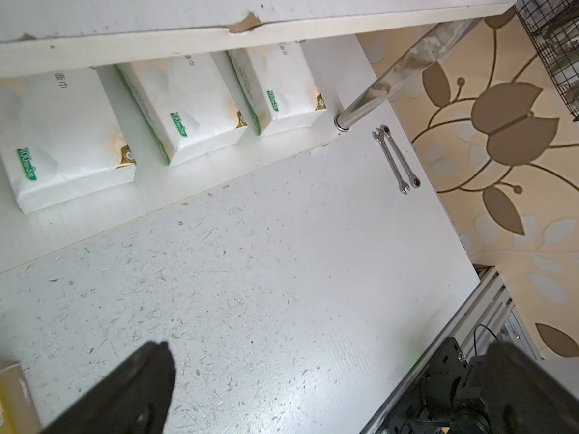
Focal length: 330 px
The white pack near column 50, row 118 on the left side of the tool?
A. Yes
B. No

A.

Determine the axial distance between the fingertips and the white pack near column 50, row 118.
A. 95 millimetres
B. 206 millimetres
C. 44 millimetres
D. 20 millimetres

B.

